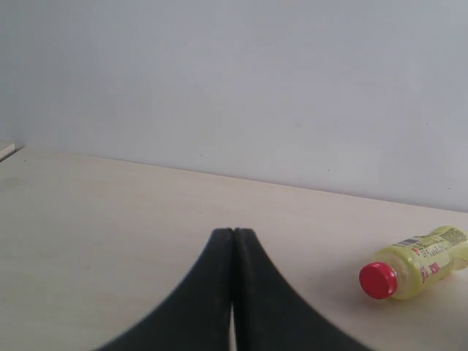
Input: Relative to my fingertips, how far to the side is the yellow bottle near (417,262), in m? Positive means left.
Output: -0.220
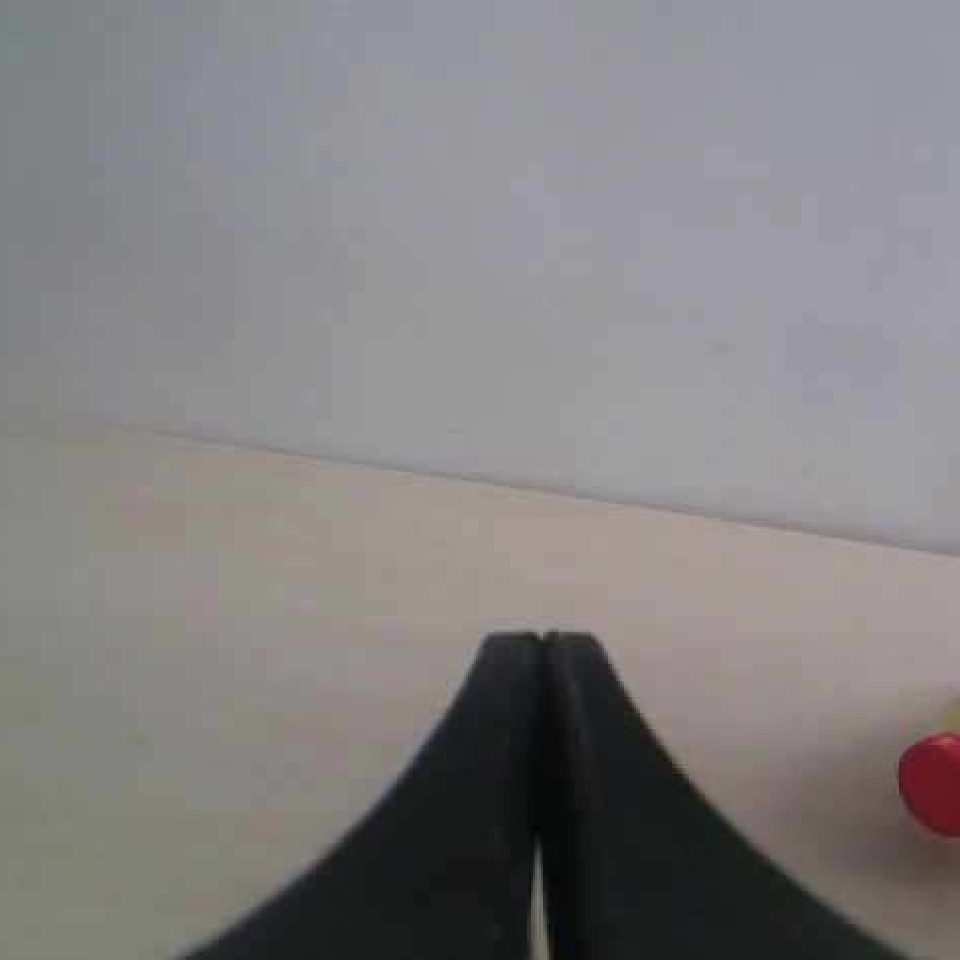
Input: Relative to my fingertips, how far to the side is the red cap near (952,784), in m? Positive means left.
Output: -0.172
